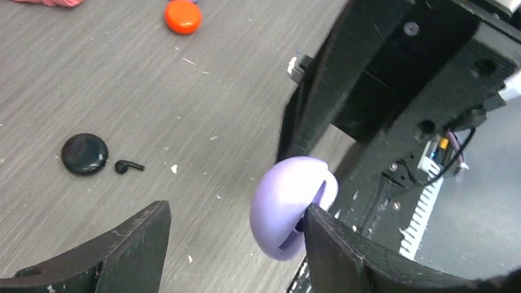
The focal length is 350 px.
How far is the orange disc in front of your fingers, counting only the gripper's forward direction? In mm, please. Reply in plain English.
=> Counting only the direction the gripper points, the orange disc is ahead of the jaw tips by 365 millimetres.
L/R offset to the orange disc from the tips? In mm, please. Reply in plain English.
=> Seen from the wrist camera, the orange disc is offset from the fingertips by 74 millimetres left.
